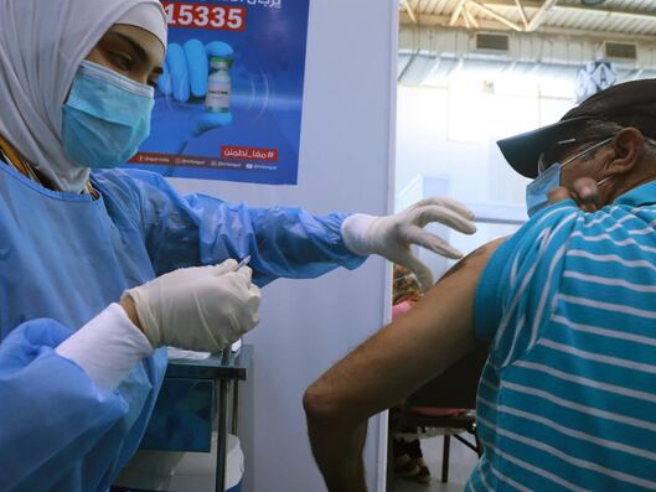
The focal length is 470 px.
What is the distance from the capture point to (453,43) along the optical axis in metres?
4.83

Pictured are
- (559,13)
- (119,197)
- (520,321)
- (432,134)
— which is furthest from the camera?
(432,134)

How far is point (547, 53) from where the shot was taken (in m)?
5.05

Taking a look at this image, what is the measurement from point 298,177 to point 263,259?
0.55 meters

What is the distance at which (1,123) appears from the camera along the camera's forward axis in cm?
75

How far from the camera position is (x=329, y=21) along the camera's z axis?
1705 millimetres

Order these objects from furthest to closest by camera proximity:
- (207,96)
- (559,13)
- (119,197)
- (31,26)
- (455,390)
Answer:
(559,13) > (455,390) > (207,96) > (119,197) > (31,26)

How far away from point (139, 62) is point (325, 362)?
1.09 m

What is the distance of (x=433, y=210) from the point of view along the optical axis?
3.50ft

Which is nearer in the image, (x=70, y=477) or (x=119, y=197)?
(x=70, y=477)

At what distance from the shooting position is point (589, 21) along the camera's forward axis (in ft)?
18.0

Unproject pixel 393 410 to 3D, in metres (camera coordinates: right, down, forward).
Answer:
(0.32, 0.83, 2.38)

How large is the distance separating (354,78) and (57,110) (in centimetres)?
112

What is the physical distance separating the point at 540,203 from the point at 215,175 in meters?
1.03

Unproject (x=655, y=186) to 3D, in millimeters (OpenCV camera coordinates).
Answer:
(432, -77, 678)

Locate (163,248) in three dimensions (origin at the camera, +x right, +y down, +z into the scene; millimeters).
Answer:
(-399, 7, 1109)

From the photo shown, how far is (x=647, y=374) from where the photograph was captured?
0.52 meters

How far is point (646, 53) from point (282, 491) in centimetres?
552

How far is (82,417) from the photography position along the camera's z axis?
1.56 ft

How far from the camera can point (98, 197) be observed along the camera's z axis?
2.99 feet

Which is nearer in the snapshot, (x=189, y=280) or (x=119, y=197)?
(x=189, y=280)

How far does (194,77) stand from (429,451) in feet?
10.2

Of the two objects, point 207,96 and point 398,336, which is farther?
point 207,96
